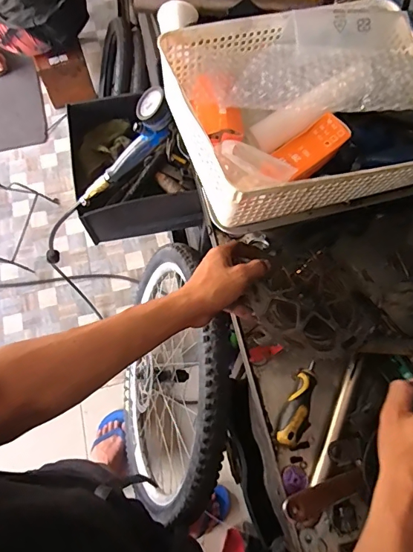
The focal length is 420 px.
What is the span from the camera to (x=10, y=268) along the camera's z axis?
1543 mm

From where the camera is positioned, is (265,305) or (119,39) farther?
(119,39)

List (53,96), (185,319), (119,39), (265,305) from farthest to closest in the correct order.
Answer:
(53,96) → (119,39) → (265,305) → (185,319)

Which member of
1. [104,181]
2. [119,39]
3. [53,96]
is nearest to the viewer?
[104,181]

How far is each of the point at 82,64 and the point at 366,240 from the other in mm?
1442

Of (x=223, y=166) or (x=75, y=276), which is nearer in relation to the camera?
(x=223, y=166)

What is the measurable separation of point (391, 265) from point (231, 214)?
323 millimetres

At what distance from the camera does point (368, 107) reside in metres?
0.47

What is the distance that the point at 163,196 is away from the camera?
2.791ft

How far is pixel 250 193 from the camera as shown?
1.392 ft

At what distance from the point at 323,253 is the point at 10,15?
1459 mm

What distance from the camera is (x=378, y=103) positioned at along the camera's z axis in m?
0.47

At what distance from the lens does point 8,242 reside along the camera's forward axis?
159.6 cm

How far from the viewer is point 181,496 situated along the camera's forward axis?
2.713ft

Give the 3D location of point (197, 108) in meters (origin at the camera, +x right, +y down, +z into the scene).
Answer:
(-0.010, -0.202, 0.503)

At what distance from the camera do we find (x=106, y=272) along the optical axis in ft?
5.13

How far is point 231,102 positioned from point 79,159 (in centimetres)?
58.7

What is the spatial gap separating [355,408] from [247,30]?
19.92 inches

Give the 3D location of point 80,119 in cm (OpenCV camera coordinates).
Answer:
(-29.6, -36.7, 97.9)

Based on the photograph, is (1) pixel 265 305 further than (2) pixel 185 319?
Yes

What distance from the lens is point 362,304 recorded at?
0.58 meters

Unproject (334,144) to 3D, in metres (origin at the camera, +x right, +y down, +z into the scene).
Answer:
(0.146, -0.150, 0.476)

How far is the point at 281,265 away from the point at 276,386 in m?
0.17
